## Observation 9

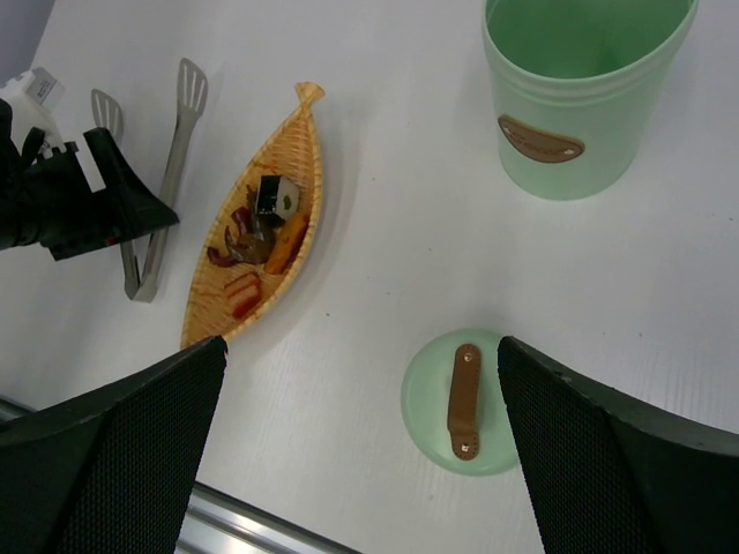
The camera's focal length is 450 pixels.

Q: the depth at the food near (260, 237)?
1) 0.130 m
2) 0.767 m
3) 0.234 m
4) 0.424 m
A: 4) 0.424 m
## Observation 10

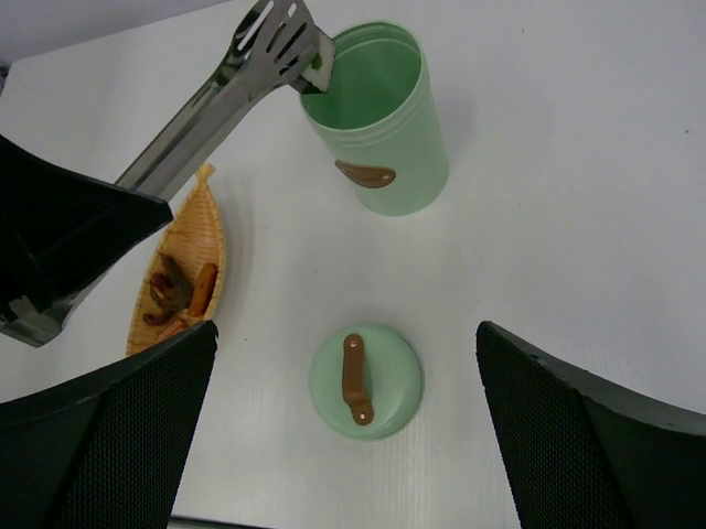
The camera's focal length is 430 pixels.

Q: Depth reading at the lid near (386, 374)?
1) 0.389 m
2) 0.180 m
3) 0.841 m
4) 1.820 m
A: 1) 0.389 m
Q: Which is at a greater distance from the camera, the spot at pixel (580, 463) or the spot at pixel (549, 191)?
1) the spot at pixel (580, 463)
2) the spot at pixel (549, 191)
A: 2) the spot at pixel (549, 191)
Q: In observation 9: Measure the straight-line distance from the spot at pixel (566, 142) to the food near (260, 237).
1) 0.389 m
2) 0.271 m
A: 2) 0.271 m
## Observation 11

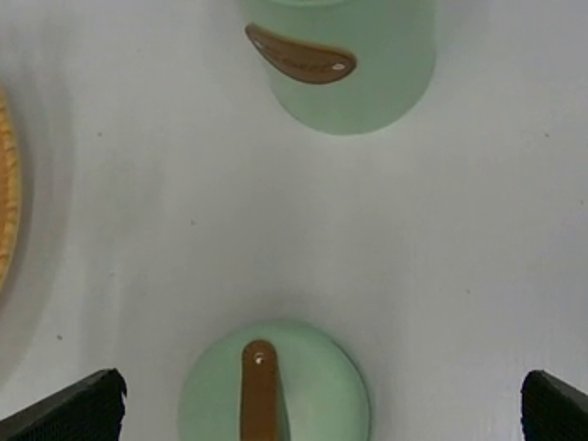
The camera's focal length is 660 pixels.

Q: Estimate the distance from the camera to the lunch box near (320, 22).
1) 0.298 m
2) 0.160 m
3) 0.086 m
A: 1) 0.298 m
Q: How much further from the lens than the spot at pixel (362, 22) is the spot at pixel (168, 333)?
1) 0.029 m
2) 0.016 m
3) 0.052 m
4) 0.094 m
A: 4) 0.094 m
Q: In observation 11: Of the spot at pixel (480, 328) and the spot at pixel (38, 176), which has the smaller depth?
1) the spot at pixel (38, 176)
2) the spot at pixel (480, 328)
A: 2) the spot at pixel (480, 328)
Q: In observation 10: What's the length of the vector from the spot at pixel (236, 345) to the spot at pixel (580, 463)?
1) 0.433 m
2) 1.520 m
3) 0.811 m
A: 1) 0.433 m
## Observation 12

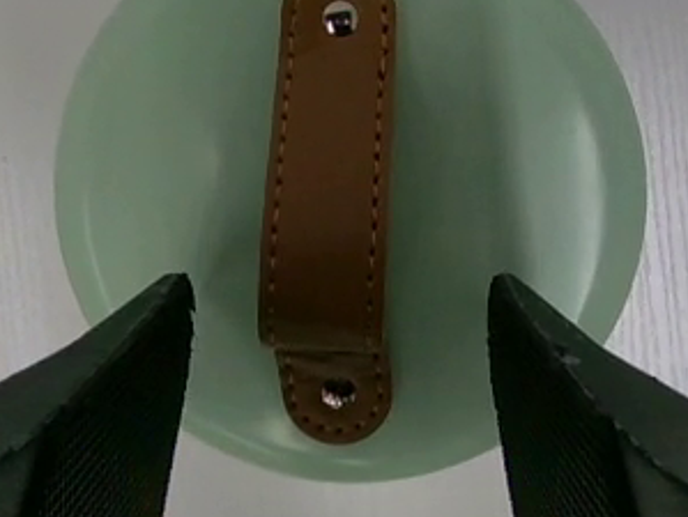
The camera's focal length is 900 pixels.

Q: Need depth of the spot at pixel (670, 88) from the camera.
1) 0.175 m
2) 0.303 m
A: 2) 0.303 m
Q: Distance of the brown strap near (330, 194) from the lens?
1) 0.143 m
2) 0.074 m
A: 1) 0.143 m
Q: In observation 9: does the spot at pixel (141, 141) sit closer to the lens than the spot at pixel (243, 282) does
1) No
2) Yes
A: 1) No
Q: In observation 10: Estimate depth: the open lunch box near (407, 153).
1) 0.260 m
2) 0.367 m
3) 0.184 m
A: 2) 0.367 m
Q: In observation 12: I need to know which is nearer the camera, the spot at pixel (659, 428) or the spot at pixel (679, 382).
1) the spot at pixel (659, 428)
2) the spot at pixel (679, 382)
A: 1) the spot at pixel (659, 428)
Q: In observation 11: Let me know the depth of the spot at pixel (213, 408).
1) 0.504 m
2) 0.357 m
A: 2) 0.357 m
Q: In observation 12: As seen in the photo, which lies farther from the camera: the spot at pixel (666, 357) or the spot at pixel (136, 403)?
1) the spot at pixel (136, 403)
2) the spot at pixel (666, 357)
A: 2) the spot at pixel (666, 357)
